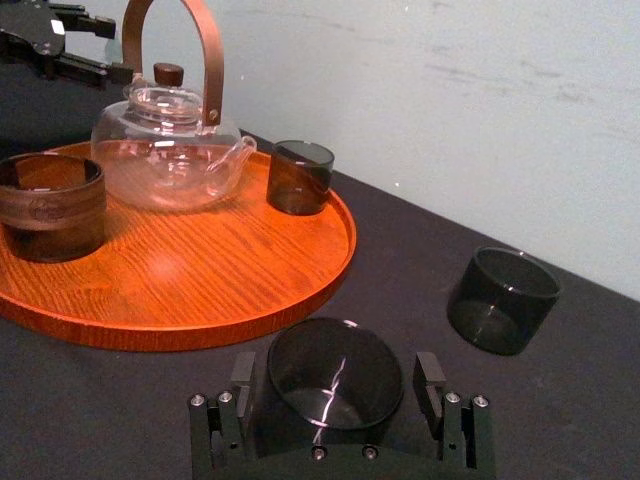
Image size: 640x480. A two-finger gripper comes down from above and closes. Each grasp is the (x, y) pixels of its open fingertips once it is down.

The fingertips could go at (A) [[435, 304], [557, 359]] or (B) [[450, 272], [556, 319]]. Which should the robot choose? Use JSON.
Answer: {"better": "B", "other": "slips"}

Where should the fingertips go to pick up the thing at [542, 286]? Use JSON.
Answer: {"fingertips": [[449, 269], [558, 326]]}

